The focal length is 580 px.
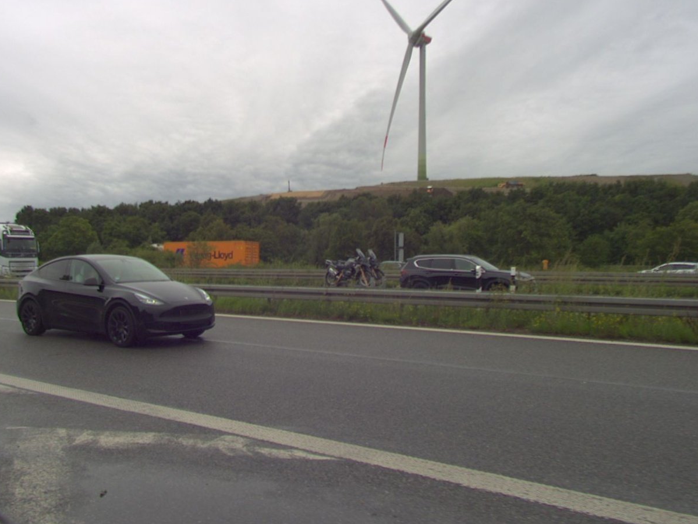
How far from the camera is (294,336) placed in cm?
1089

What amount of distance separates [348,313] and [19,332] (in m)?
7.33

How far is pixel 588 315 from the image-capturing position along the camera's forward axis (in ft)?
39.7

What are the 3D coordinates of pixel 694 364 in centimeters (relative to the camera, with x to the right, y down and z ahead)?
(458, 133, 850)

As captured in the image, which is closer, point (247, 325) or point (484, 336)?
point (484, 336)

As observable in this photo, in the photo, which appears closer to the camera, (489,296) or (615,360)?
(615,360)

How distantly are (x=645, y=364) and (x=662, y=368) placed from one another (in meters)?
0.49

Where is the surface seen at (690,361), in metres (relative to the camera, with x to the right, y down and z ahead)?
(4.60, 1.32, 8.63)

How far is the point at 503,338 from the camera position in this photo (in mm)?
10938

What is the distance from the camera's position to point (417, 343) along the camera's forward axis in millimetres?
10072

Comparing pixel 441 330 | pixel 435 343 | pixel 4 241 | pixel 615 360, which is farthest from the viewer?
pixel 4 241

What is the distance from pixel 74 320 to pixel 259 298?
20.0 feet

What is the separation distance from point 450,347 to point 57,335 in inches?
288

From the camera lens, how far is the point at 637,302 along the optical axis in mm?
11612

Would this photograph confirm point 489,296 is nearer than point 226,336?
No

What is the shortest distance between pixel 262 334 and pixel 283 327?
107 cm

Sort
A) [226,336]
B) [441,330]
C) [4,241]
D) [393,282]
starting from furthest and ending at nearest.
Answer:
[4,241] → [393,282] → [441,330] → [226,336]

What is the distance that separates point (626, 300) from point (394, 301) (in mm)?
5001

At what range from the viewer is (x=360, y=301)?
14374 millimetres

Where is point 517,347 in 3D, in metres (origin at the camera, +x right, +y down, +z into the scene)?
(2.67, 1.34, 9.85)

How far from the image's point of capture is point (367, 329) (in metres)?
12.0

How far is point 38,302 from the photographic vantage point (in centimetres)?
1091

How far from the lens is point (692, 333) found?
1088 cm
